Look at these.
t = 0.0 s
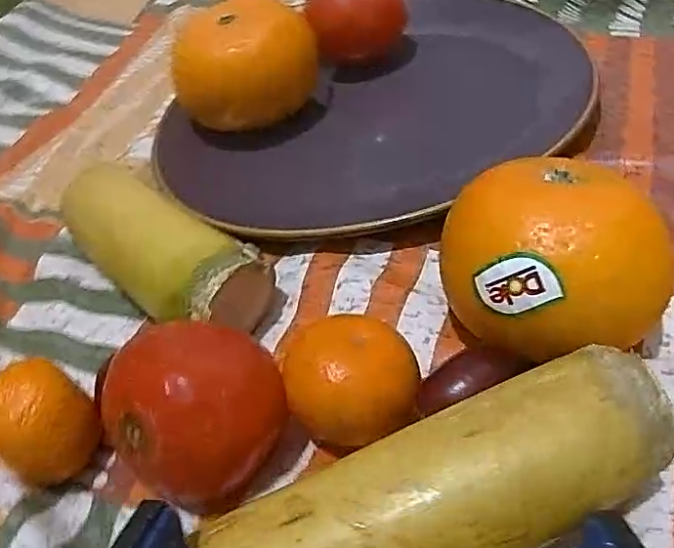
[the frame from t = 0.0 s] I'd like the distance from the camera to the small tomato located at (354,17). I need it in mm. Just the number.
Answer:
261
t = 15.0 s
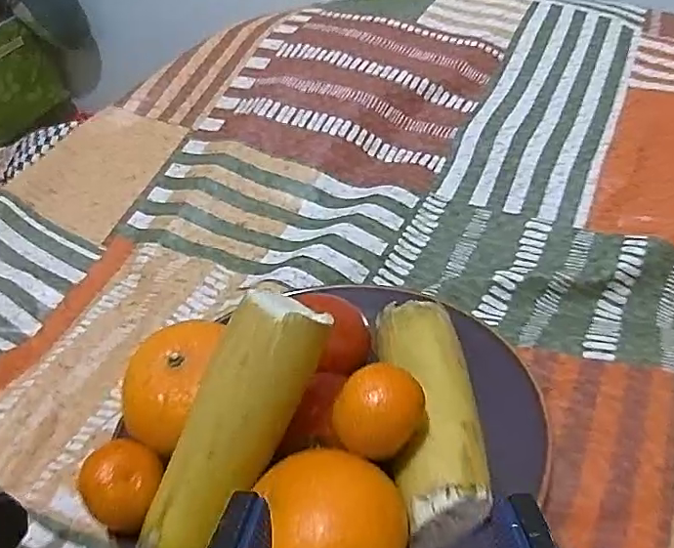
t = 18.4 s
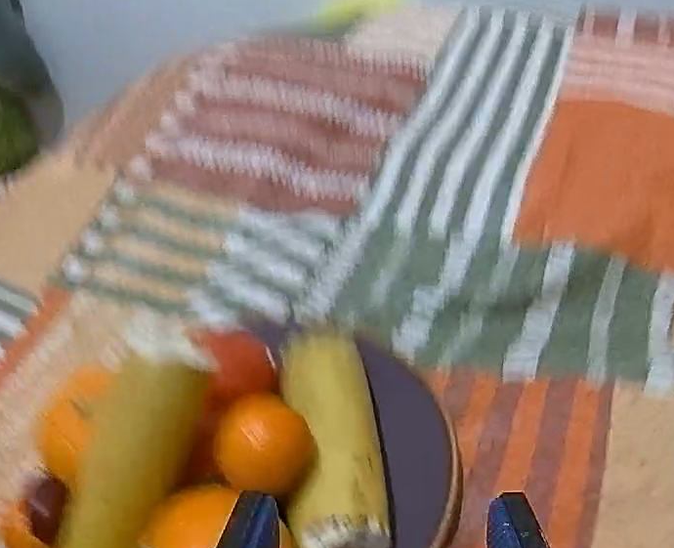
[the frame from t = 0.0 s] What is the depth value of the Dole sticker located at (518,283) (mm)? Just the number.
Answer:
131
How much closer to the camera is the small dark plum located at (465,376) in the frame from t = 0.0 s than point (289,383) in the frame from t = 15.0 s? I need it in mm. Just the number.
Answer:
58
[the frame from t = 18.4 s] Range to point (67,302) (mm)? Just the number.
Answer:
391
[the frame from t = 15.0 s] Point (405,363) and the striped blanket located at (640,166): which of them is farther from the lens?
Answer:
striped blanket located at (640,166)
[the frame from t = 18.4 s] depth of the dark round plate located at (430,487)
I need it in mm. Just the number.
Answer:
214
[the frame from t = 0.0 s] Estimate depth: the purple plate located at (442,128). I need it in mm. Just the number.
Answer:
243
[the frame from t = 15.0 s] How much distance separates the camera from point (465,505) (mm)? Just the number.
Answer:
195
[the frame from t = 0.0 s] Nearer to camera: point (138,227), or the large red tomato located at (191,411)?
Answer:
large red tomato located at (191,411)
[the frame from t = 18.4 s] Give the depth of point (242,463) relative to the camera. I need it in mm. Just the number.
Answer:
195
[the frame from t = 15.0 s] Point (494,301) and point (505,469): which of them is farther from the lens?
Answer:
point (494,301)
